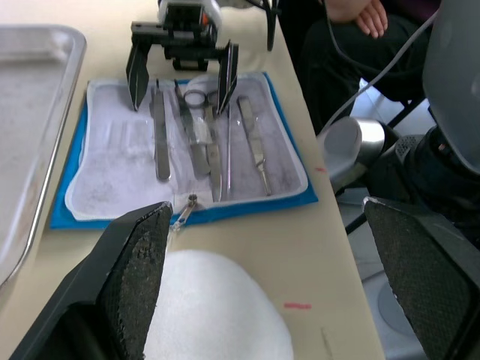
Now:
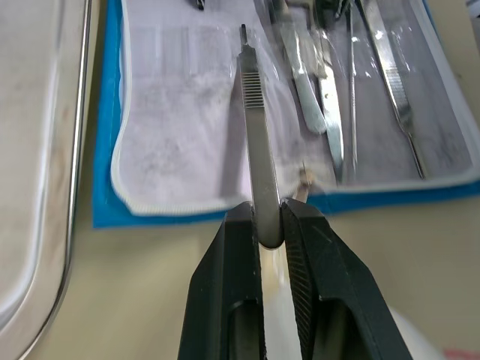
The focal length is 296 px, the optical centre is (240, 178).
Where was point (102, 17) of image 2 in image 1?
[75, 119]
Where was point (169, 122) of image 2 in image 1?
[108, 173]
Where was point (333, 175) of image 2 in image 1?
[211, 197]
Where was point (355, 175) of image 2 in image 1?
[225, 197]
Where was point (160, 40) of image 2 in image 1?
[109, 130]
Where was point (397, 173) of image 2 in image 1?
[254, 194]
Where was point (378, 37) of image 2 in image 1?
[248, 121]
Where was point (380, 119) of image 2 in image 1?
[245, 165]
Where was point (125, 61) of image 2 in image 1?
[85, 141]
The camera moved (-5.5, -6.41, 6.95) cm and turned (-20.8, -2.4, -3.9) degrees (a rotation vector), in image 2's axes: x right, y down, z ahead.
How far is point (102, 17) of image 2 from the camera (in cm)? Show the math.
Same point in image 1: (75, 119)
Lens distortion: small
Without the rotation = (75, 119) rotated by (20.8, 2.4, 3.9) degrees = (75, -17)
Shift in y = -17 - 17 = -34 px
Pixels from centre = -17 - 178 = -195 px
Depth = (focal length * move down - pixels from centre * move ahead) / shift = (296 * (-6.41) - (-195) * 6.95) / (-34) = (-1897.36 - (-1355.25)) / (-34) = -542.11 / (-34) = 15.9 cm
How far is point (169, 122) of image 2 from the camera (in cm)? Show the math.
Same point in image 1: (108, 173)
Lens distortion: small
Without the rotation = (108, 173) rotated by (20.8, 2.4, 3.9) degrees = (117, 51)
Shift in y = 51 - 122 = -71 px
Pixels from centre = 51 - 178 = -127 px
Depth = (focal length * move down - pixels from centre * move ahead) / shift = (296 * (-6.41) - (-127) * 6.95) / (-71) = (-1897.36 - (-882.65)) / (-71) = -1014.71 / (-71) = 14.3 cm
